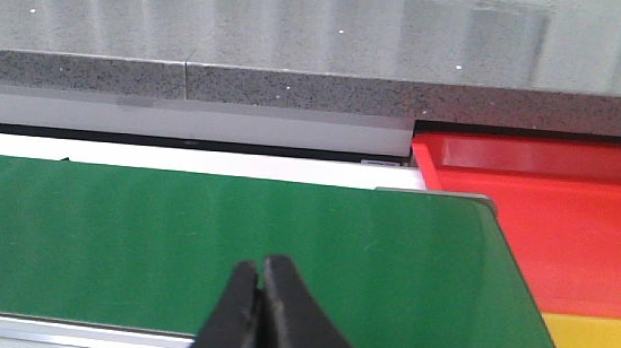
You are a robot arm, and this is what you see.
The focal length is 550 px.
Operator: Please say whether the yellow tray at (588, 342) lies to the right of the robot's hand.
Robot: Yes
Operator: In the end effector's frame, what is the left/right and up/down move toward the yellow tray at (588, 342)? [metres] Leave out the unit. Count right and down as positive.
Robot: (0.19, 0.15)
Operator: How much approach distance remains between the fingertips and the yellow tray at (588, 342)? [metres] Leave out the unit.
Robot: 0.16
